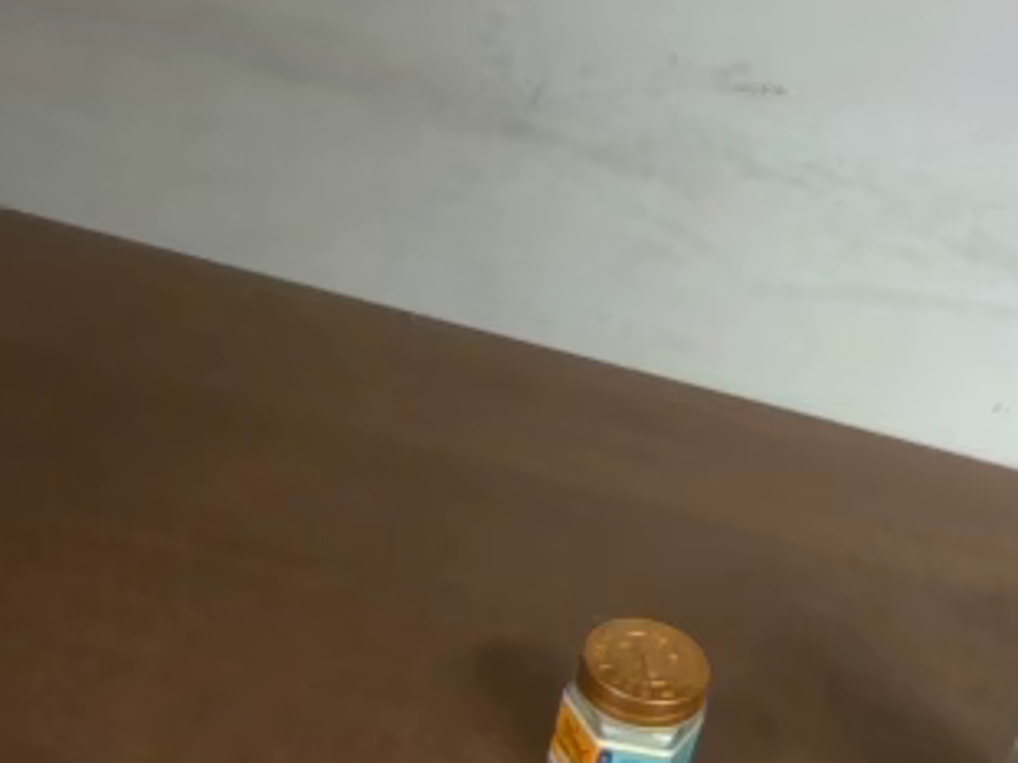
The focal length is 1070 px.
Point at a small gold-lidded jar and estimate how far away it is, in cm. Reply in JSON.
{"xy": [630, 725], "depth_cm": 30.3}
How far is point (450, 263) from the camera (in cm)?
62.4
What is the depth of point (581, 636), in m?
0.399
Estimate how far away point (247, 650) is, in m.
0.357
